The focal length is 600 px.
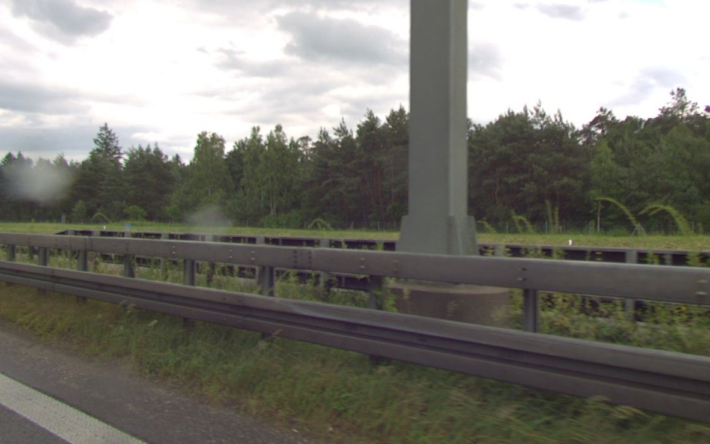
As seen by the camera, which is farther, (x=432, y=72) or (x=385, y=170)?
(x=385, y=170)

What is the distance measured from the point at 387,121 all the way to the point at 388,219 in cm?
1066

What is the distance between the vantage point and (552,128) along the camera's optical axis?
52.8 m

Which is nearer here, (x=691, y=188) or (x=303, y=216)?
(x=691, y=188)

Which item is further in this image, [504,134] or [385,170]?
[385,170]

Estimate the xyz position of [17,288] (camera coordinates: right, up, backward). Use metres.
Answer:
(-5.38, -1.02, -9.72)

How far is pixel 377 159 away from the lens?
214ft

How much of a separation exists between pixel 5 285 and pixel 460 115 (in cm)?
836

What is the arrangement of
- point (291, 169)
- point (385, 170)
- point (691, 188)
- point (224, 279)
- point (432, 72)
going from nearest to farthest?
1. point (432, 72)
2. point (224, 279)
3. point (691, 188)
4. point (385, 170)
5. point (291, 169)

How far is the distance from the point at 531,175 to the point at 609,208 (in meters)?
7.32

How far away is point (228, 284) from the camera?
10255 mm

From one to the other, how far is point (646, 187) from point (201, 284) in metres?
43.6

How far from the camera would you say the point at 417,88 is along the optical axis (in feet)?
18.1

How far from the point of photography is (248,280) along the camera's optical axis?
30.8 ft

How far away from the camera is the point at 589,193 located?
47.4m

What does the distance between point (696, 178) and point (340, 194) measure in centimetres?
3321

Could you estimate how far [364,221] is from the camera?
6739 centimetres

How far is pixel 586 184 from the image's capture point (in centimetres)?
4859

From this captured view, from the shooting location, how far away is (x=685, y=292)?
3.07m

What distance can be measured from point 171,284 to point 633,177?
4501 centimetres

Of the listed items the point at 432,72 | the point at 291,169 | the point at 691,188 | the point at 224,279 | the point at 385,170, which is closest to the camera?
the point at 432,72

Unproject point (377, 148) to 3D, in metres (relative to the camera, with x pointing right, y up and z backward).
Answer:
(2.53, 7.82, -65.03)

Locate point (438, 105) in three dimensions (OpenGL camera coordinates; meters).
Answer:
(0.76, 1.03, -5.39)
